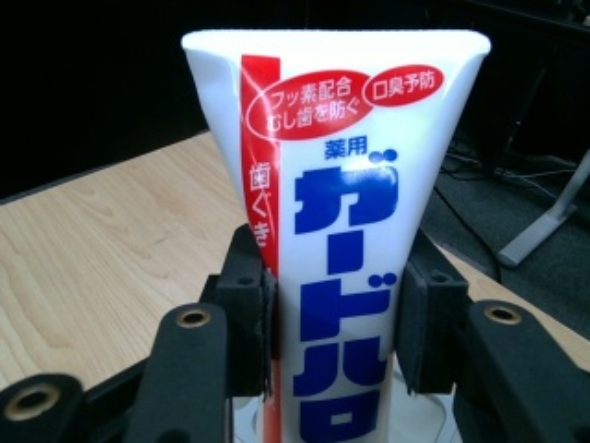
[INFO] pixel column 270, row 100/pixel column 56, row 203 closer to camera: pixel column 270, row 100
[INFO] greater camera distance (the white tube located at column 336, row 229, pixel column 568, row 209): pixel column 568, row 209
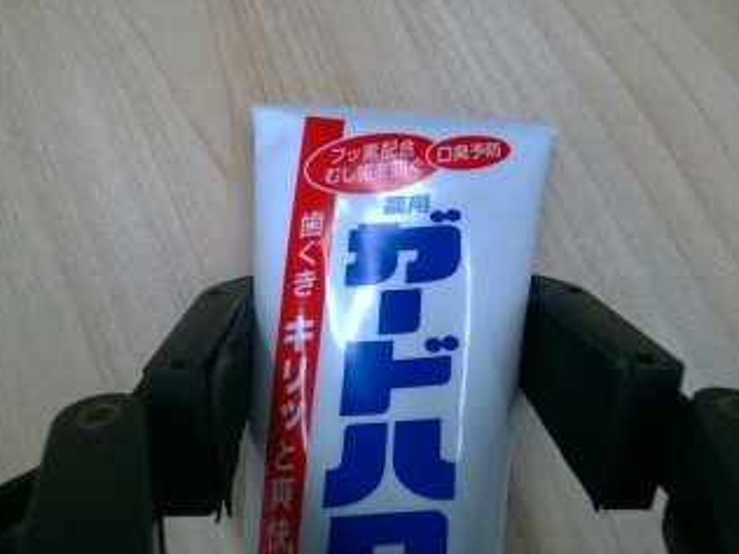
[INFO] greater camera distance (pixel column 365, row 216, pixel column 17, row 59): pixel column 17, row 59
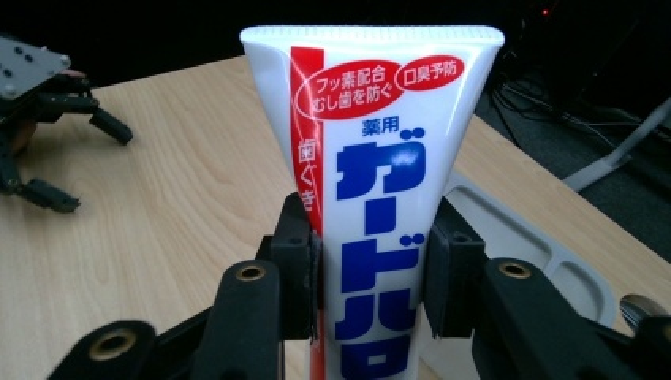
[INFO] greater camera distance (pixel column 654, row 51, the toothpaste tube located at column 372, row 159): pixel column 654, row 51
